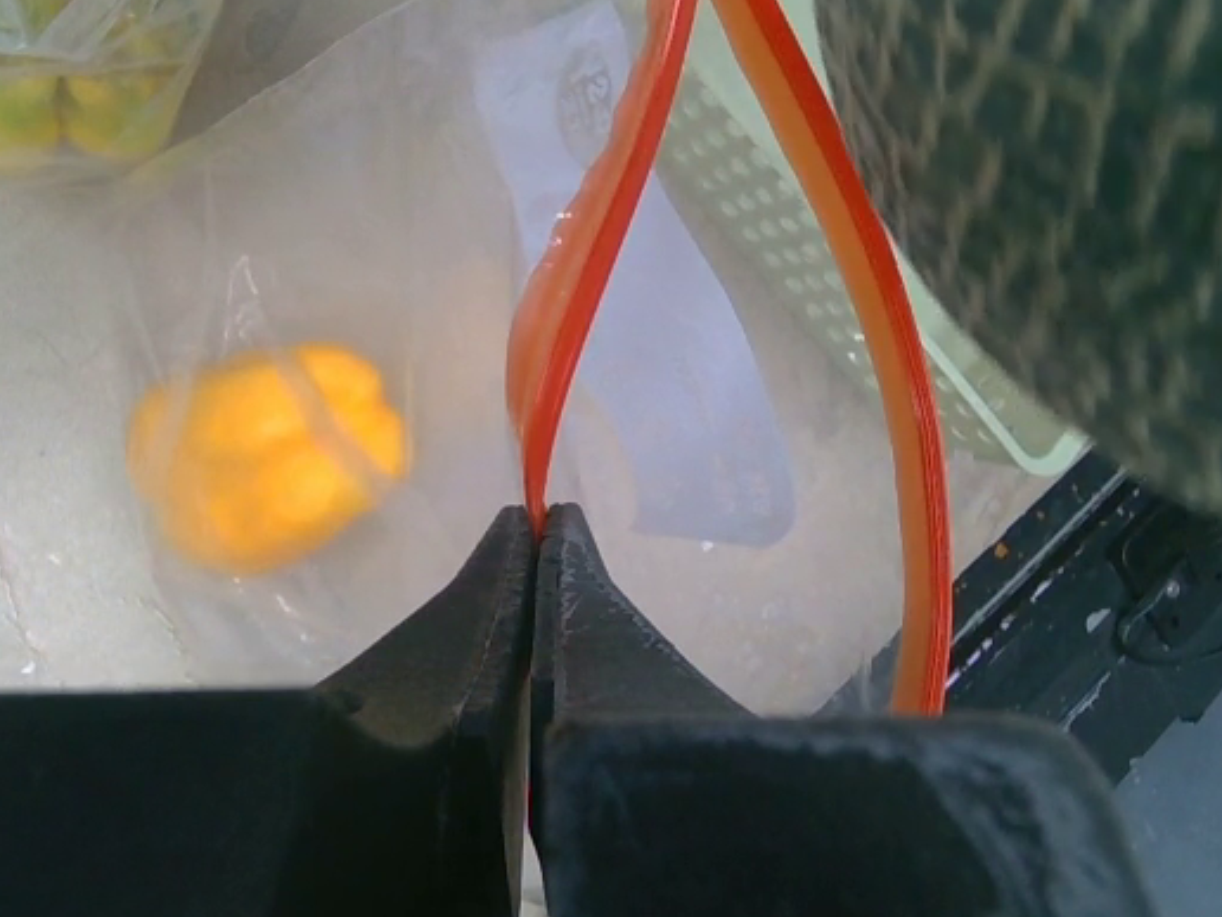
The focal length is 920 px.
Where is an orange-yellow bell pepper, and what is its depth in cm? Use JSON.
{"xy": [261, 453], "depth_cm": 27.7}
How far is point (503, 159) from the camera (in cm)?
38.2
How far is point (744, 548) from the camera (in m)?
0.414
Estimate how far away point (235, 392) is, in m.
0.282
